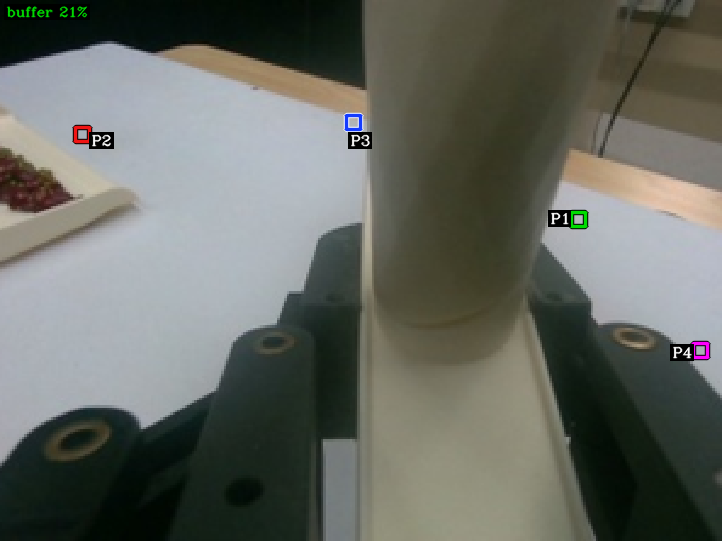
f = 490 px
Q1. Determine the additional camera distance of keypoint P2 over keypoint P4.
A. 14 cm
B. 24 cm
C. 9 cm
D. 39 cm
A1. A. 14 cm

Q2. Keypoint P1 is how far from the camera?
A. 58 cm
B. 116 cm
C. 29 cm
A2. C. 29 cm

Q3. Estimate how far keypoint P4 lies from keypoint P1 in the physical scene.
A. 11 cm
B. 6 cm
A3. A. 11 cm

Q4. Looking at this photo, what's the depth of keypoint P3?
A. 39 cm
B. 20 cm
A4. A. 39 cm

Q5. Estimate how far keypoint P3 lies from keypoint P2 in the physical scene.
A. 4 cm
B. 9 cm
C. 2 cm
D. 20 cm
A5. D. 20 cm

